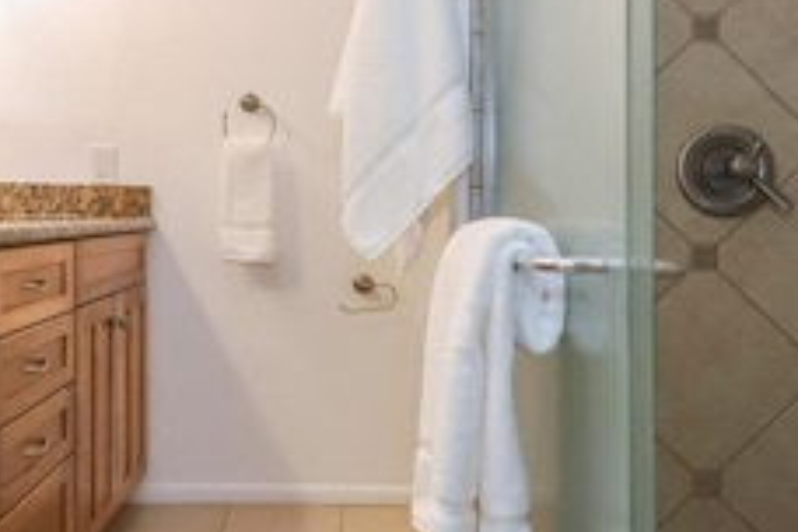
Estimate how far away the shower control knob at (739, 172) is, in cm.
128.9
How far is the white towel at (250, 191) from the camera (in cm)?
212.9
